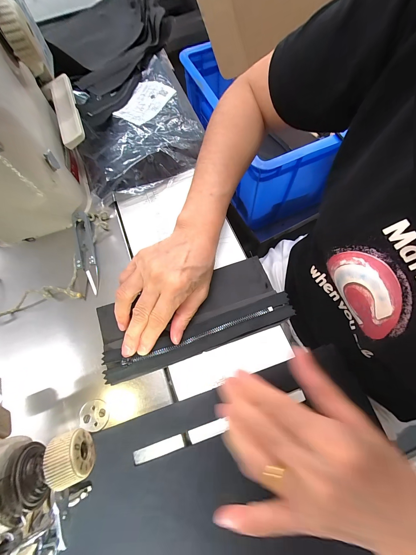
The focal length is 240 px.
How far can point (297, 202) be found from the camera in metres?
0.556

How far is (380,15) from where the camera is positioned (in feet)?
0.556

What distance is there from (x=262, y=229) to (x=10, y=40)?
19.16 inches

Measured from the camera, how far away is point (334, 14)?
0.199 meters

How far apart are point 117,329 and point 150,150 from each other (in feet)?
0.699

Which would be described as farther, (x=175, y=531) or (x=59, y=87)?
(x=59, y=87)

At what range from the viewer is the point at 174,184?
1.025 ft

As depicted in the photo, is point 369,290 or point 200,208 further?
point 200,208

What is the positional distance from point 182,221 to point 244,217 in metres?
0.342

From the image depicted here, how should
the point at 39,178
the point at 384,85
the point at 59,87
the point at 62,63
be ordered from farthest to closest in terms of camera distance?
the point at 62,63 → the point at 59,87 → the point at 39,178 → the point at 384,85

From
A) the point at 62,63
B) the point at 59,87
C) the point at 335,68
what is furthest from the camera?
the point at 62,63

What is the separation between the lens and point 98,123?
11.55 inches

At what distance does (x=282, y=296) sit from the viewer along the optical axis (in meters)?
0.246

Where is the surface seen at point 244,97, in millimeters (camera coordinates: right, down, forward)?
(41, -204, 272)

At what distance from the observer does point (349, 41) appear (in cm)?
19.3

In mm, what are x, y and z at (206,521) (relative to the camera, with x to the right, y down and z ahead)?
(-1, 195, 191)

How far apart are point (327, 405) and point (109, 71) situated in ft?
1.600

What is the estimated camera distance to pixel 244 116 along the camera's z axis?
267 millimetres

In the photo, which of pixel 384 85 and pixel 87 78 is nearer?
pixel 384 85

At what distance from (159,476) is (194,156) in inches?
13.81

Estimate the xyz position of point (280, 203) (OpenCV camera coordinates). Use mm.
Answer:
(160, -165, 532)

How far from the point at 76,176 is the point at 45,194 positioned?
56 millimetres

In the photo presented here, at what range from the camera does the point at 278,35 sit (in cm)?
79.6
